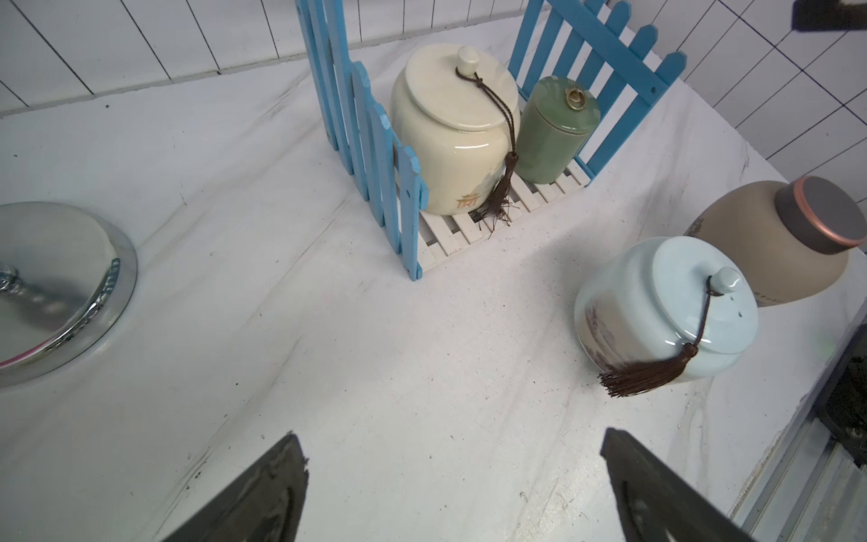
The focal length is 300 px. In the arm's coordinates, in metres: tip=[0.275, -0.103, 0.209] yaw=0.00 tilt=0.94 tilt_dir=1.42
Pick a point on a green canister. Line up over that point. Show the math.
Green canister: at (561, 115)
Spot straight below the gripper: (402, 436)
Error right in the image ≈ 0.135 m
Error up in the image ≈ 0.269 m
Image right, in the arm's axes = (cos(yaw), sin(yaw)) = (cos(0.00), sin(0.00)) = (1.000, 0.000)
Image up, in the arm's axes = (-sin(yaw), cos(yaw)) = (0.000, 1.000)
Move = error right × image right + error up × image up = 0.135 × (1.000, 0.000) + 0.269 × (0.000, 1.000) = (0.135, 0.269) m
New position = tip + move = (0.275, -0.103) + (0.135, 0.269) = (0.410, 0.166) m
Distance to move = √(0.135² + 0.269²) = 0.301 m
Lined up already (within 0.02 m)? 0.301 ≥ 0.02, so no
